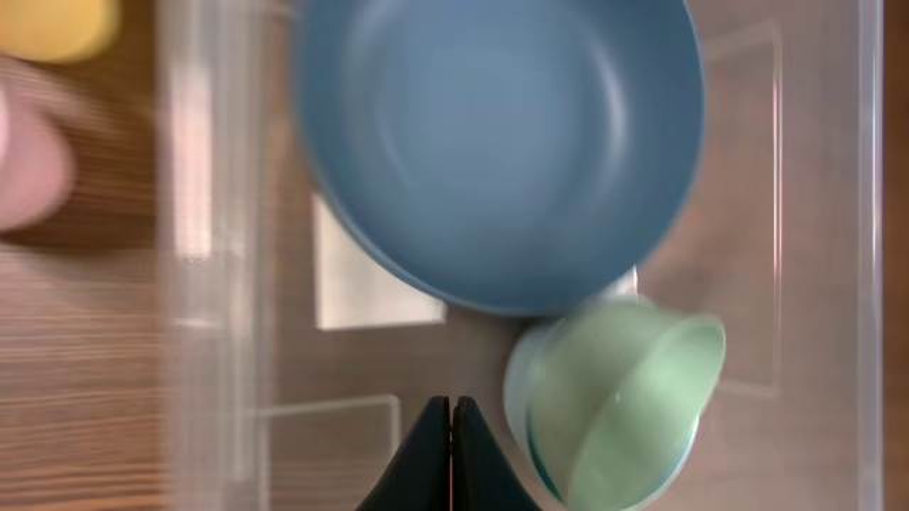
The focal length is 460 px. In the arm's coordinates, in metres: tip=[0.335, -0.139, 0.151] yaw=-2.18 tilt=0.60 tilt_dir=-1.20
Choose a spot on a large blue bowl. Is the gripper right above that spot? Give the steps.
Large blue bowl: at (500, 112)
Spot straight below the gripper: (344, 327)
Gap right in the image ≈ 0.078 m
Gap up in the image ≈ 0.118 m
Image right, in the arm's axes = (cos(yaw), sin(yaw)) = (cos(-2.18), sin(-2.18)) = (-0.572, -0.820)
Image up, in the arm's axes = (-sin(yaw), cos(yaw)) = (0.820, -0.572)
Move = gap right × image right + gap up × image up = 0.078 × (-0.572, -0.820) + 0.118 × (0.820, -0.572) = (0.052, -0.131) m
Target = tip + move = (0.335, -0.139) + (0.052, -0.131) = (0.387, -0.270) m
Length of the move = √(0.052² + (-0.131)²) = 0.141 m
Lined up (within 0.02 m)? 0.141 ≥ 0.02, so no
